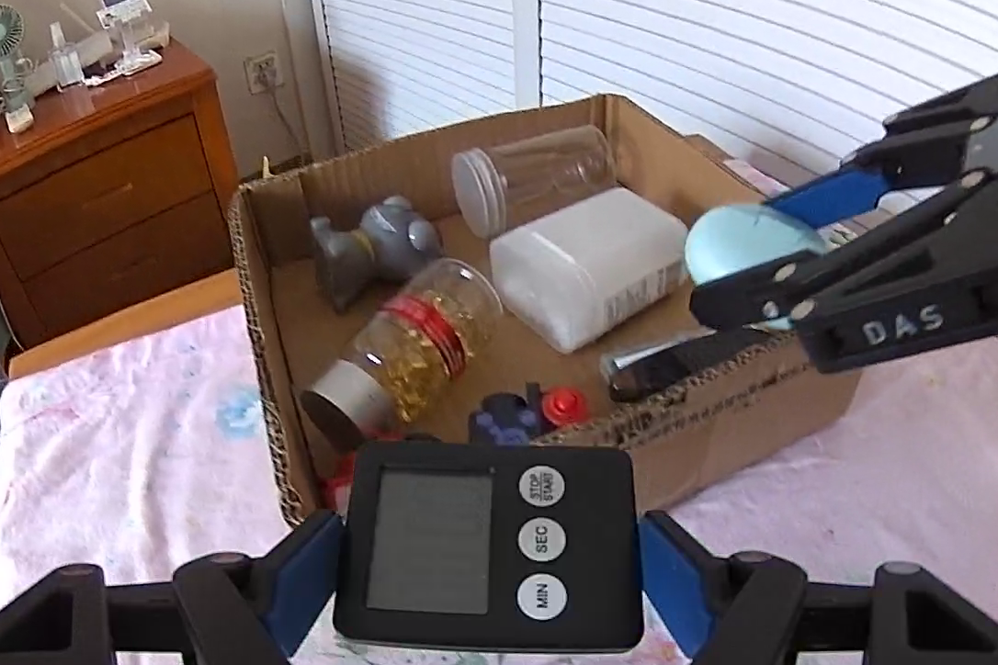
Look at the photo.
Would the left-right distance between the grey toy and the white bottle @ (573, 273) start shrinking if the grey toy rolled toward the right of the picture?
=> Yes
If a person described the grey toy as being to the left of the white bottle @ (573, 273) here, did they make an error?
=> No
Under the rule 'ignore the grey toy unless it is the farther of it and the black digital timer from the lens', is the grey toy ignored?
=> No
